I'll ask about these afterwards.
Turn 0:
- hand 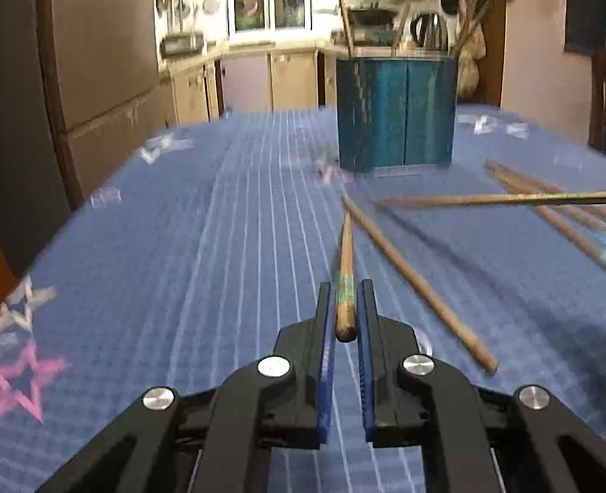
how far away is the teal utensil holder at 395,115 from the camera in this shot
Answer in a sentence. The z-distance from the camera to the teal utensil holder at 395,115 is 391 mm.
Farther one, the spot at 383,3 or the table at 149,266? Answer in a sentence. Seen from the camera, of the spot at 383,3 and the table at 149,266 the further one is the spot at 383,3.
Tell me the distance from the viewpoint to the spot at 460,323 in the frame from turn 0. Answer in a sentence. Along the camera's viewing axis, the spot at 460,323 in the frame from turn 0 is 207 mm out.
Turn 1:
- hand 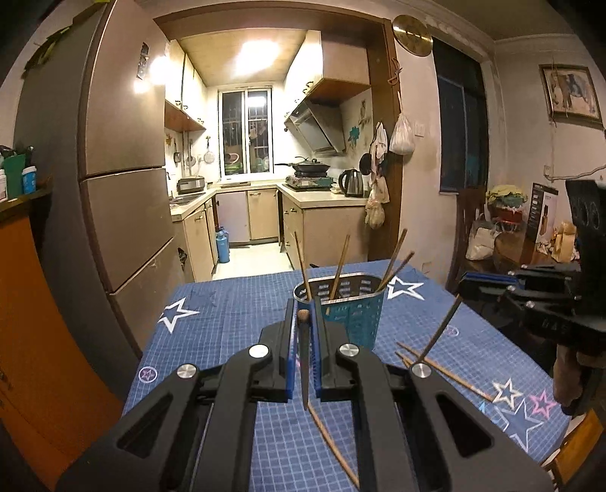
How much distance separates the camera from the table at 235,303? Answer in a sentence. From the viewpoint of this photo, the table at 235,303 is 575 mm away.
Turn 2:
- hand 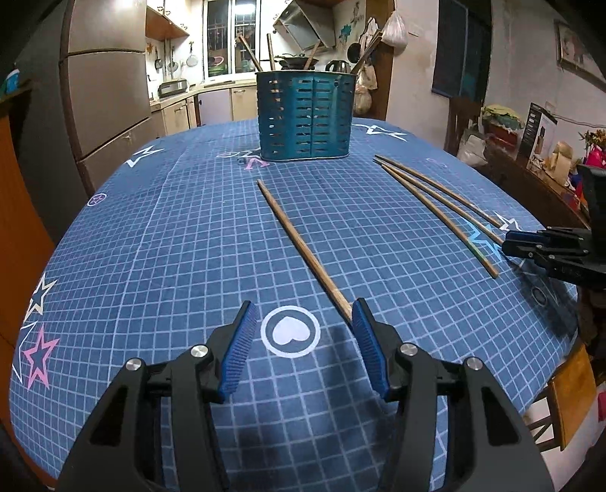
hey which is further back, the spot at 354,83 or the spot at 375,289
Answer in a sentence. Given the spot at 354,83 and the spot at 375,289, the farther one from the lens is the spot at 354,83.
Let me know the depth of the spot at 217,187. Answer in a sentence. In camera coordinates, the spot at 217,187 has a depth of 272 mm.
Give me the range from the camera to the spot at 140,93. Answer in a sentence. Seen from the camera, the spot at 140,93 lies at a depth of 646 mm.
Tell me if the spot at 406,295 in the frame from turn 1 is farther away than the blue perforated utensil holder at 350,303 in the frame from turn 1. Yep.
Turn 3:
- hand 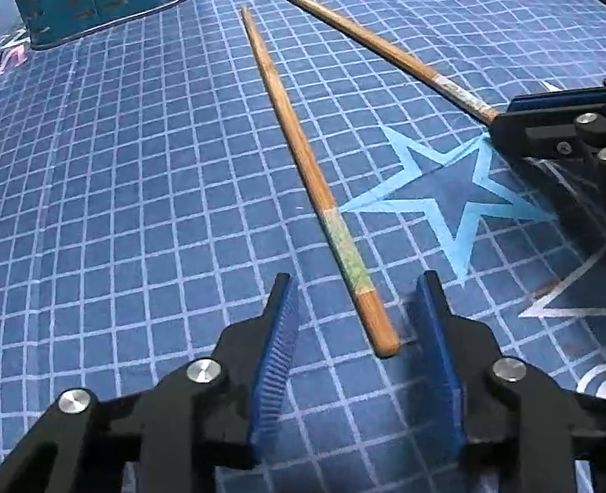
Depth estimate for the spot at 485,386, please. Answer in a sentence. The estimated depth of the spot at 485,386 from the camera is 75 mm.
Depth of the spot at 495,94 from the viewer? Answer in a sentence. The estimated depth of the spot at 495,94 from the camera is 182 mm.
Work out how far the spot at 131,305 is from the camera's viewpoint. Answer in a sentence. The distance from the camera to the spot at 131,305 comes out to 139 mm.
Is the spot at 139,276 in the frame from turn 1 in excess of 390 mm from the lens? Yep.
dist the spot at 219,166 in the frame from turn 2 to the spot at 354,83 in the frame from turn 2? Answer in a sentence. The straight-line distance between the spot at 219,166 in the frame from turn 2 and the spot at 354,83 in the frame from turn 2 is 241 mm.
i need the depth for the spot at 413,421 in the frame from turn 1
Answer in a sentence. The distance from the camera to the spot at 413,421 in the frame from turn 1 comes out to 51 mm.
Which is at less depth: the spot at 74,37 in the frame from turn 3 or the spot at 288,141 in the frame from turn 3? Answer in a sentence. Comparing how far the spot at 74,37 in the frame from turn 3 and the spot at 288,141 in the frame from turn 3 are from the camera, the nearer is the spot at 288,141 in the frame from turn 3.
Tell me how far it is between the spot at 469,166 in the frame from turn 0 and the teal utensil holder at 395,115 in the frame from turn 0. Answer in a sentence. The straight-line distance between the spot at 469,166 in the frame from turn 0 and the teal utensil holder at 395,115 in the frame from turn 0 is 127 mm.
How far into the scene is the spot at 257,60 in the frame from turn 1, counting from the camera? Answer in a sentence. The estimated depth of the spot at 257,60 in the frame from turn 1 from the camera is 1949 mm.
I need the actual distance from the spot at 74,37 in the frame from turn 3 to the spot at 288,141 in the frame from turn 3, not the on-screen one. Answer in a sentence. The estimated distance from the spot at 288,141 in the frame from turn 3 to the spot at 74,37 in the frame from turn 3 is 219 mm.
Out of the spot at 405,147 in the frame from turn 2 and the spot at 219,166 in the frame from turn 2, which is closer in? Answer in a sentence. Of the spot at 219,166 in the frame from turn 2 and the spot at 405,147 in the frame from turn 2, the one nearer the lens is the spot at 219,166 in the frame from turn 2.
